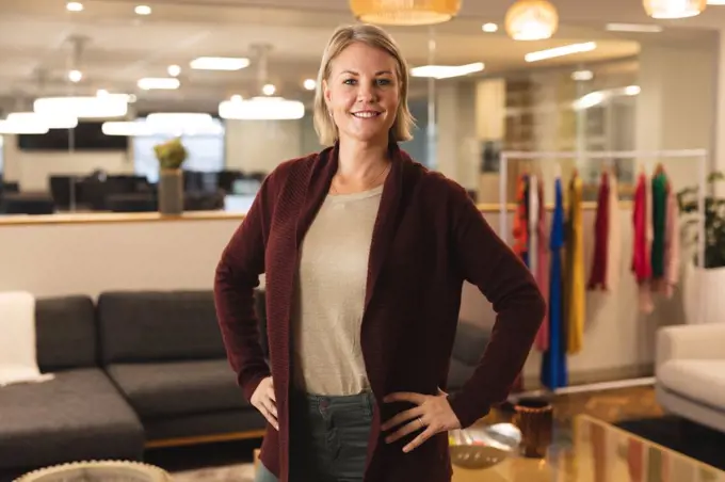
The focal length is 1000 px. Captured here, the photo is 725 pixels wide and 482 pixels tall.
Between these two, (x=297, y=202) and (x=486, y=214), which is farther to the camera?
(x=486, y=214)

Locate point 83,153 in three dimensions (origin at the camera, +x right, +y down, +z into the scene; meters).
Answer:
(-1.49, -0.47, 5.34)

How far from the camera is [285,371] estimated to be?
158cm

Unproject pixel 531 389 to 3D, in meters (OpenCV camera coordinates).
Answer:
(1.02, 0.90, 6.07)

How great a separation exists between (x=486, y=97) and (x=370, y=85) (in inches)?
188

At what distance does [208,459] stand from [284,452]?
10.4ft

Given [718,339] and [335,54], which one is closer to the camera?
[335,54]

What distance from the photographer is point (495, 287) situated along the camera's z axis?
1.59 metres

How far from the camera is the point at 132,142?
5.48 m

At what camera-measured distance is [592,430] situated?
4.10m

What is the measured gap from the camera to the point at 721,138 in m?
6.48

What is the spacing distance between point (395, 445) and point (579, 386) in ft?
15.4

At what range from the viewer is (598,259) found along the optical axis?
5.83 meters

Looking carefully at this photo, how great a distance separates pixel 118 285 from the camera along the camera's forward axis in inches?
210

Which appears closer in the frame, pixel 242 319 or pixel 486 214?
pixel 242 319

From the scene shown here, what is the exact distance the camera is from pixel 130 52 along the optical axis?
5.41 metres

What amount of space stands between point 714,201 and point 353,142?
5110mm

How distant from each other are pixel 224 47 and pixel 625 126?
268cm

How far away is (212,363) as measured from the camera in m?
4.93

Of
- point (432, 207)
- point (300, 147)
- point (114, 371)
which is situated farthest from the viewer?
point (300, 147)

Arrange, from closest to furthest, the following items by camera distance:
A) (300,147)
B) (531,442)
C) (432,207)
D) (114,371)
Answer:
(432,207) → (531,442) → (114,371) → (300,147)

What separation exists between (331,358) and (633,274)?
16.6ft

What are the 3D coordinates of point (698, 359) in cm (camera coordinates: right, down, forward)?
(172, 61, 513)
